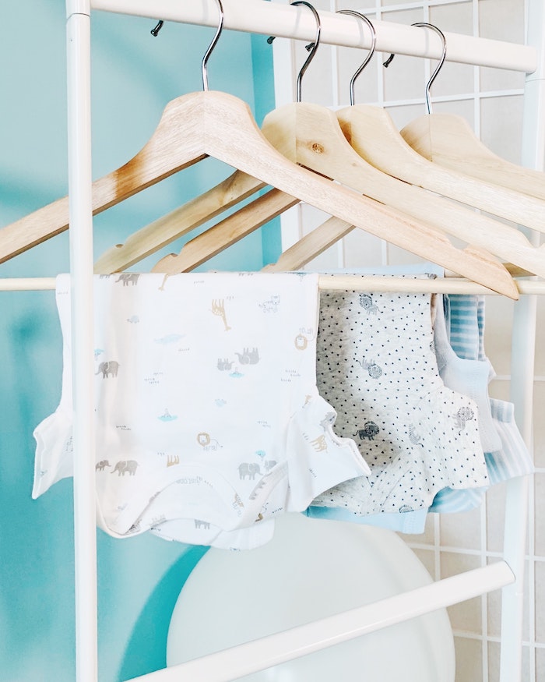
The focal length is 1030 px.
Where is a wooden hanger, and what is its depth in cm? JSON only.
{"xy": [269, 166], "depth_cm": 79.4}
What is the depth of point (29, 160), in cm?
101.5
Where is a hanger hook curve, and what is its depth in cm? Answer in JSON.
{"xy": [370, 48], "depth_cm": 86.2}
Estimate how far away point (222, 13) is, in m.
0.796
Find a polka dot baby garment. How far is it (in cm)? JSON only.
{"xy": [394, 404], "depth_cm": 86.9}
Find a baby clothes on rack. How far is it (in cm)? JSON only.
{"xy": [201, 406], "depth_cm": 81.7}
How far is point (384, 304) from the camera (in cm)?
86.2
